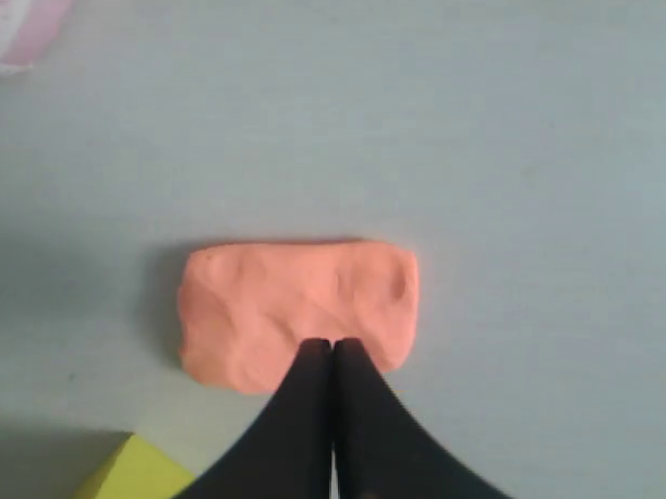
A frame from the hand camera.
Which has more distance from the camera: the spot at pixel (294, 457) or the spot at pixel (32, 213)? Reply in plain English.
The spot at pixel (32, 213) is the more distant one.
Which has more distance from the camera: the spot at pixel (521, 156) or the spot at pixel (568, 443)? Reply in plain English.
The spot at pixel (568, 443) is the more distant one.
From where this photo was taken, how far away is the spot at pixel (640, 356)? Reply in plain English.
17 cm, roughly.
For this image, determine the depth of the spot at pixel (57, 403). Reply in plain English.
Looks like 18 cm.
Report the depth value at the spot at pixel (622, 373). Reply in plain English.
Maybe 17 cm.
